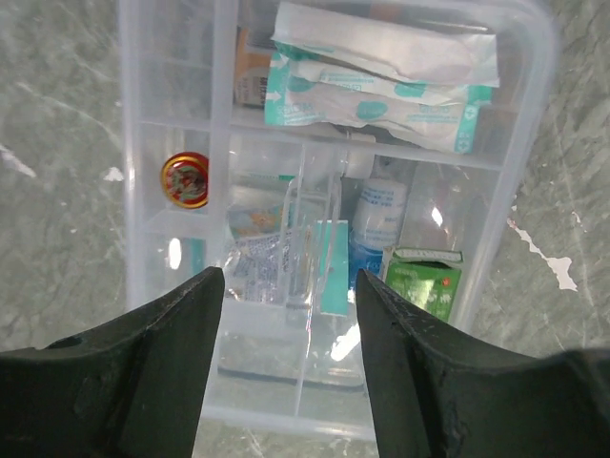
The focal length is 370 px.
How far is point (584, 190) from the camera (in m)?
0.270
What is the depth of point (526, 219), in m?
0.280
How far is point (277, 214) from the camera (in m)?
0.253
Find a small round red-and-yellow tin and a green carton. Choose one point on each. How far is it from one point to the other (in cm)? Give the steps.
Small round red-and-yellow tin: at (185, 178), depth ≈ 16.8 cm
Green carton: at (424, 276), depth ≈ 16.3 cm
Difference in the image plane ≈ 11.5 cm
Depth difference = 16.8 − 16.3 = 0.5 cm
Straight-line distance = √(difference in the image plane² + depth difference²) = √(11.5² + 0.5²) = 11.5 cm
